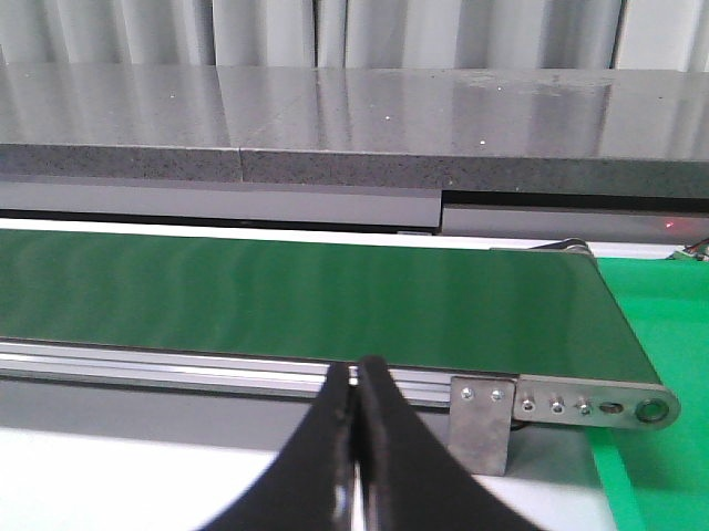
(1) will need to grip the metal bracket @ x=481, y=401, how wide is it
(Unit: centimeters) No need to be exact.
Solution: 3 cm
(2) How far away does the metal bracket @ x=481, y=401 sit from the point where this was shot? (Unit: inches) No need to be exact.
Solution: 12 in
